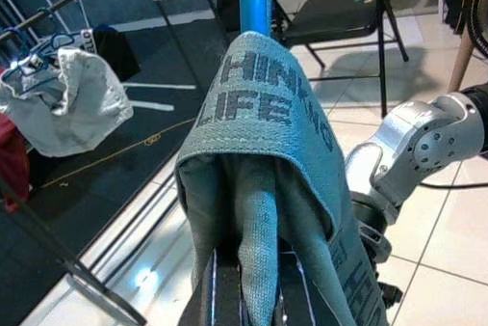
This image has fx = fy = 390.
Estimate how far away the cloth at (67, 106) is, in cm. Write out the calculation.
Real size: about 25.0 cm
Endpoints: (37, 71), (99, 143)
Apparent size = sqrt((99 - 37)^2 + (143 - 71)^2) = 95 px
Depth = focal length * real size / apparent size = 390 * 25.0 / 95 = 102.6 cm
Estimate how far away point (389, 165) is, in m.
0.334
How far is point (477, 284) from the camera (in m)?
1.019
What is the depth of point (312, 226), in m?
0.098
